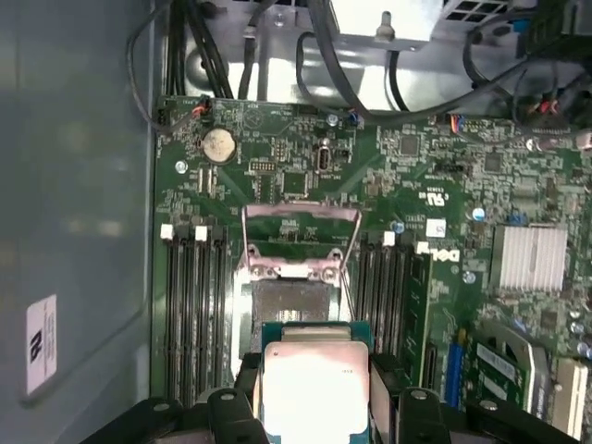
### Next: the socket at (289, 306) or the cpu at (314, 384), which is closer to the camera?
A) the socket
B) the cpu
B

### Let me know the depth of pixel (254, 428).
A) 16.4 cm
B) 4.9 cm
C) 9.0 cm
C

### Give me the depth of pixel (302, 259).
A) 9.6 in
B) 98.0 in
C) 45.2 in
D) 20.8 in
A

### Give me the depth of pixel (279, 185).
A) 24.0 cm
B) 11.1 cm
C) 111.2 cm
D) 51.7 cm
A

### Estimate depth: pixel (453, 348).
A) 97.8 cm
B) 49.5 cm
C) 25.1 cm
C

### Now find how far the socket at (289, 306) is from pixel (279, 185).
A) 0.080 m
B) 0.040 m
A

